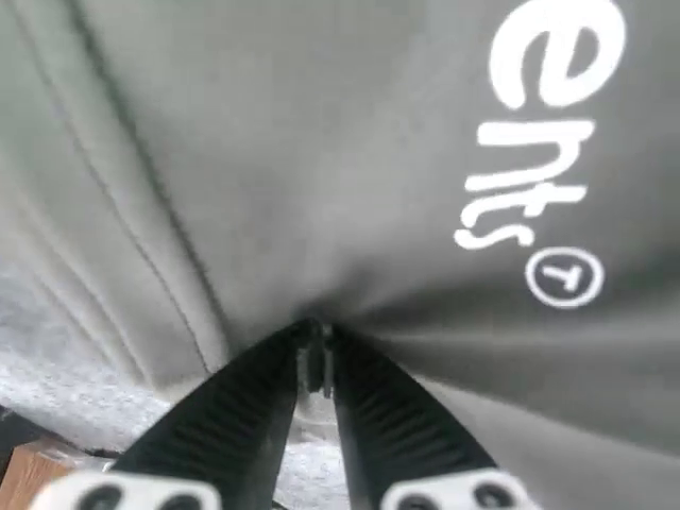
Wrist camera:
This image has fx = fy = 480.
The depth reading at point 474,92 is 8.1 cm.
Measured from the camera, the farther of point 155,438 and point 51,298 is point 51,298.
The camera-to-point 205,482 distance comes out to 7.9 cm.
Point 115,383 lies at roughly 18.7 cm from the camera.
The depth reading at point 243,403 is 9.8 cm.
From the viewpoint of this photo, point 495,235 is 9.9 cm away.
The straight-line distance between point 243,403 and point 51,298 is 8.9 cm.
